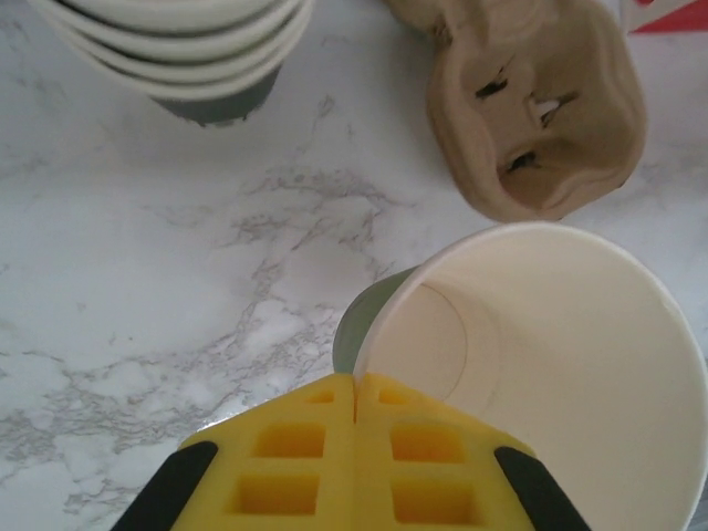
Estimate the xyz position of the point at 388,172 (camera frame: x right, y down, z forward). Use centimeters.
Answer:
(2.2, -5.5, 26.2)

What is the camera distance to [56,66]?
0.724ft

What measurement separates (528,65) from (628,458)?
21.3 cm

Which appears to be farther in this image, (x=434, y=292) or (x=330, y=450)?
(x=434, y=292)

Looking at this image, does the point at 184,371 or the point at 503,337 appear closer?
the point at 503,337

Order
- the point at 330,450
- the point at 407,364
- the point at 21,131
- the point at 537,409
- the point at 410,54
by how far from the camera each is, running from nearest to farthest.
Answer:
1. the point at 330,450
2. the point at 537,409
3. the point at 407,364
4. the point at 21,131
5. the point at 410,54

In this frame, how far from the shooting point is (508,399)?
157mm

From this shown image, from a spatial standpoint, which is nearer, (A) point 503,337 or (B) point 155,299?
(A) point 503,337

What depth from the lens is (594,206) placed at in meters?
0.293

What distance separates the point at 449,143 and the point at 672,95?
0.668 ft

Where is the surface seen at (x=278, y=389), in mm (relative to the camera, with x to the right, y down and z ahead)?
(-44, 76, 259)

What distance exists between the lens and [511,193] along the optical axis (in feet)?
0.757

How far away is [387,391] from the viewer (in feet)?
0.269

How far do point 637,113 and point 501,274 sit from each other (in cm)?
15.6

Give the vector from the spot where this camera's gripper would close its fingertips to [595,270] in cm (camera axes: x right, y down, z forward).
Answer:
(6.1, -2.8, 1.4)

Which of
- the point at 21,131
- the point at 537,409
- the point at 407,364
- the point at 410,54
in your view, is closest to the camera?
the point at 537,409

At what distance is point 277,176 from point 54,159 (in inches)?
4.53

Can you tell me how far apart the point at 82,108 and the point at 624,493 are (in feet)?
0.915

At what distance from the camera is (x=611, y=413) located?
12.2cm

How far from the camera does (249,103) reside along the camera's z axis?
7.43 inches

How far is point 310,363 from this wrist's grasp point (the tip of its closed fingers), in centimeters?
17.1

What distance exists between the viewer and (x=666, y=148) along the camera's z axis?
301 millimetres

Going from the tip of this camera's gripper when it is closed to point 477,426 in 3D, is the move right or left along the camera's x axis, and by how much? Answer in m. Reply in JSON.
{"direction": "right", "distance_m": 0.019}

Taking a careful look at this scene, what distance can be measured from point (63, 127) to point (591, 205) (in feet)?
1.057

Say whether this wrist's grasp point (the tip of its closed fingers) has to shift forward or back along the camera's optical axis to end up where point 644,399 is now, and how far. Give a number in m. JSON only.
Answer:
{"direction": "forward", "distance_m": 0.018}

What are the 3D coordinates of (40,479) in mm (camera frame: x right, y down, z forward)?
(-171, 119, 236)

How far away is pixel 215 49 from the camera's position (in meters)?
0.105
